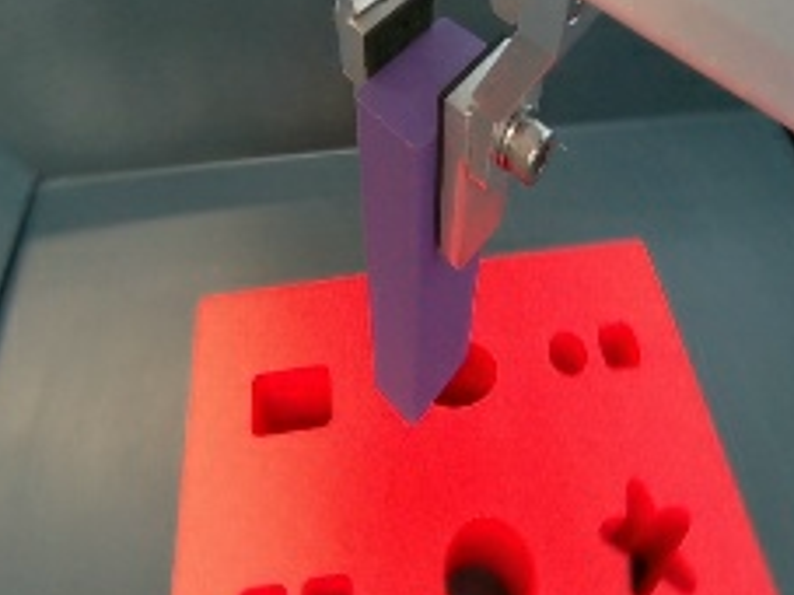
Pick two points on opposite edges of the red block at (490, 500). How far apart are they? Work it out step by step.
Real size ≈ 22.7 cm
Edge pixels: (183, 500), (739, 500)
Size in the image = 739 - 183 = 556 px
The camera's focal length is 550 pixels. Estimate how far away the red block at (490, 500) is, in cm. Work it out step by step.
Depth = focal length × real size / size in the image = 550 × 22.7 / 556 = 22.5 cm
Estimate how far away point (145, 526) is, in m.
0.266
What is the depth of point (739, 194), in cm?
36.5
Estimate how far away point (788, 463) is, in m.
0.281
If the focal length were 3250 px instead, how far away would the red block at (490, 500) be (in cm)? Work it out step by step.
Depth = focal length × real size / size in the image = 3250 × 22.7 / 556 = 132.7 cm
